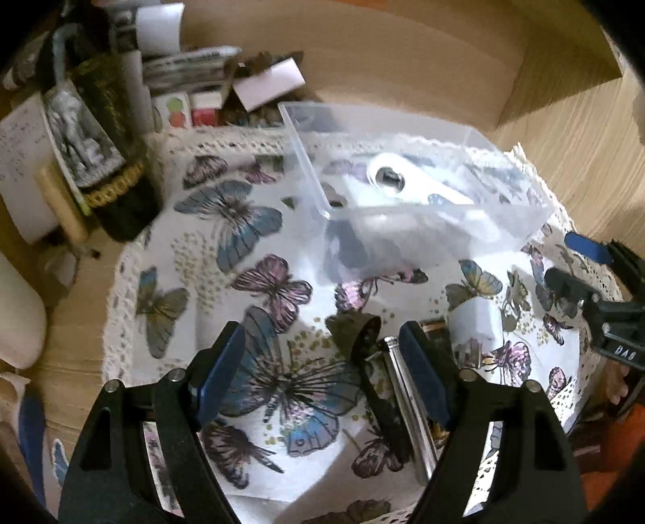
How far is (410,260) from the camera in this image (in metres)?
0.173

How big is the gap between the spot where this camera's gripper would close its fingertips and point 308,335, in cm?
2.4

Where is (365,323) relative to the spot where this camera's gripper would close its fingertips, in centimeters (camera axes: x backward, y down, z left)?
(-0.2, 0.0, -2.4)

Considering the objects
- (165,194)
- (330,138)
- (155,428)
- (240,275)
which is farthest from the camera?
(330,138)

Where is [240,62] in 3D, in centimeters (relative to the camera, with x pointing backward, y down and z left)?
(-22.7, -25.1, 10.4)

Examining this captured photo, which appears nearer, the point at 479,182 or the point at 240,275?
the point at 240,275

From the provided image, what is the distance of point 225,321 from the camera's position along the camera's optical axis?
0.145 metres

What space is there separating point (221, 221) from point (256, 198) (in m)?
0.040

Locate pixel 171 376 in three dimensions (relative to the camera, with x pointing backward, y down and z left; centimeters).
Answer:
(-6.4, 3.9, 5.0)

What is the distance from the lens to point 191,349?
128mm

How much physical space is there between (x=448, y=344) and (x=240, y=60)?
37.1cm

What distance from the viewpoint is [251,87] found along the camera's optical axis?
20.4 centimetres

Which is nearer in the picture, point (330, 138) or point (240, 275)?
point (240, 275)

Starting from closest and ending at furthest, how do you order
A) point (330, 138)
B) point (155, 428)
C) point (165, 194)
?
point (155, 428) < point (165, 194) < point (330, 138)

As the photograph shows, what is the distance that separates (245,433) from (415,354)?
10.0 centimetres

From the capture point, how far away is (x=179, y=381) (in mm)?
63

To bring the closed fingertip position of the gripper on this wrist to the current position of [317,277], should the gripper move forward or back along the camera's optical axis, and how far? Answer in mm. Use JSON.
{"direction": "forward", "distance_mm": 38}

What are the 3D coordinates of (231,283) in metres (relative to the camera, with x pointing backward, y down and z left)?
(-0.163, 0.016, 0.062)

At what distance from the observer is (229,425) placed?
10.7 cm

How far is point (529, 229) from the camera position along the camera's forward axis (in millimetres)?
191

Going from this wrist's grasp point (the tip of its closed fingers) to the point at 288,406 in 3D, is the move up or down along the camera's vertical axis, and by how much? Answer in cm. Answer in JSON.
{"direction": "down", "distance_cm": 4.8}

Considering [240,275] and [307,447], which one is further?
[240,275]

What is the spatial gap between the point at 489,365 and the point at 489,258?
11.4cm

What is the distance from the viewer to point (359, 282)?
6.94 inches

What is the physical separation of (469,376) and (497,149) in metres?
0.290

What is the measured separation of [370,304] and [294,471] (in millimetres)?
119

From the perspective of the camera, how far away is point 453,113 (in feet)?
1.156
